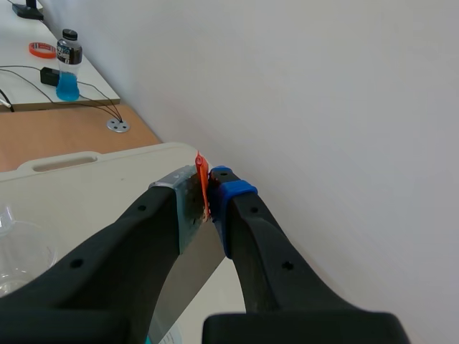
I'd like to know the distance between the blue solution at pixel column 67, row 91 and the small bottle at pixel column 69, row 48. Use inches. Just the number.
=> 6
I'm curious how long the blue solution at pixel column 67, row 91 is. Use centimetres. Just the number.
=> 9
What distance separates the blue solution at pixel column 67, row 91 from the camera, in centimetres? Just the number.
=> 91
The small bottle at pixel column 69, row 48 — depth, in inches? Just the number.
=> 32
